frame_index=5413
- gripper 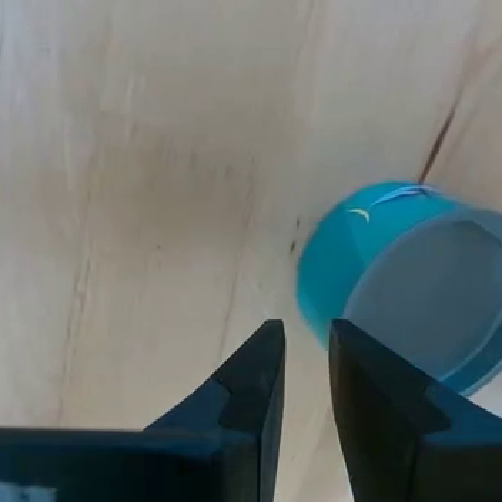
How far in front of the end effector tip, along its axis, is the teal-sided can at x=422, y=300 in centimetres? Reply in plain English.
Depth-wise, along the approach, the teal-sided can at x=422, y=300 lies in front of the fingers by 2.6 cm.
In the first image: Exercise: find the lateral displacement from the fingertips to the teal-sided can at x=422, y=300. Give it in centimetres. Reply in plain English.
Centering the tool tip on the teal-sided can at x=422, y=300 calls for a sideways translation of 3.7 cm right.
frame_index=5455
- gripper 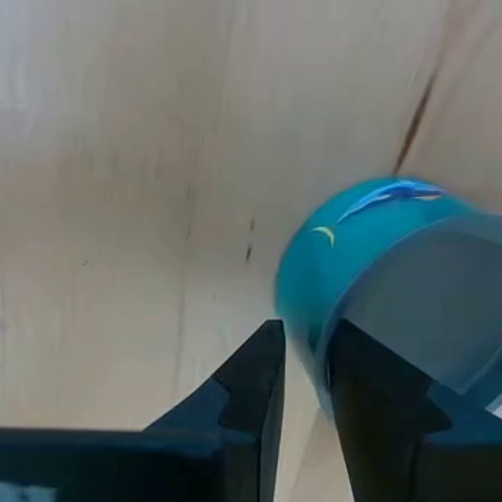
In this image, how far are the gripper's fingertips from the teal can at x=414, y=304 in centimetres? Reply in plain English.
The teal can at x=414, y=304 lies roughly 4.1 cm from the fingertips.
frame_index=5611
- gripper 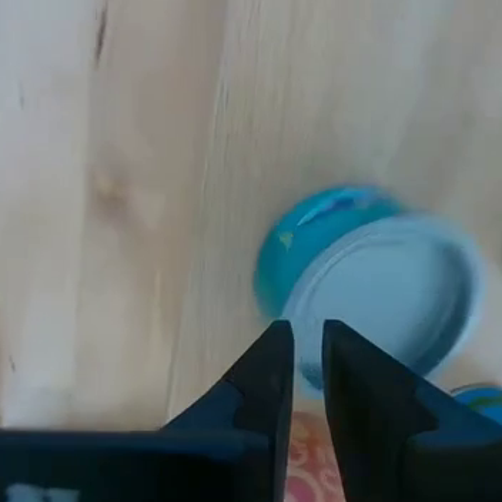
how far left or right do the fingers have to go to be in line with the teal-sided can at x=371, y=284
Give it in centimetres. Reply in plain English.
For the fingers to line up with the teal-sided can at x=371, y=284, the hand should shift 2.5 cm right.
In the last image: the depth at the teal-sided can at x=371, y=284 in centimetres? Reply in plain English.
The distance from the camera to the teal-sided can at x=371, y=284 is 14.6 cm.
